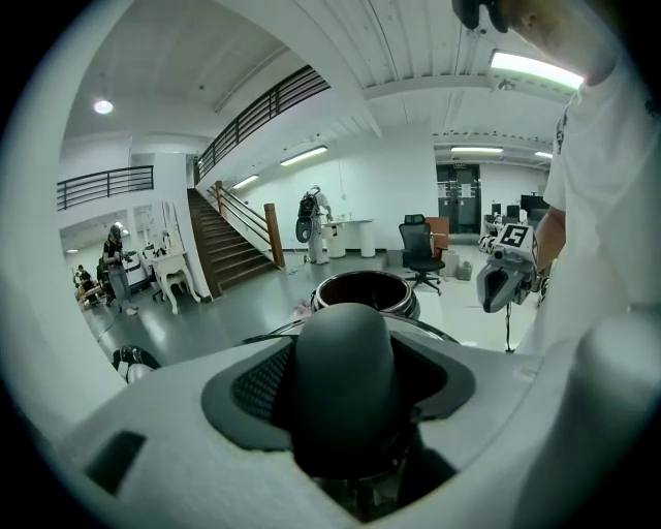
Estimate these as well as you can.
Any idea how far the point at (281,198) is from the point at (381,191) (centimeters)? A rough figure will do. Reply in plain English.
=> Measured in 3D, the distance from the point at (281,198) to the point at (381,191) is 270 centimeters.
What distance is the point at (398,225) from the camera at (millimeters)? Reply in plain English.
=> The z-distance from the camera to the point at (398,225) is 3051 millimeters.
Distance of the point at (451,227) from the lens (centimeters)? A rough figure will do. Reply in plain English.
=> Looking through the camera, the point at (451,227) is about 456 centimeters away.
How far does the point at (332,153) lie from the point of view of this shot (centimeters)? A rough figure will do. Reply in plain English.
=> Along the camera's viewing axis, the point at (332,153) is 312 centimeters out.
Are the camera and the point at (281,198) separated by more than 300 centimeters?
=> Yes.
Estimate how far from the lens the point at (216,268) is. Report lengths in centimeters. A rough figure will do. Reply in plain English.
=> The distance from the camera to the point at (216,268) is 236 centimeters.
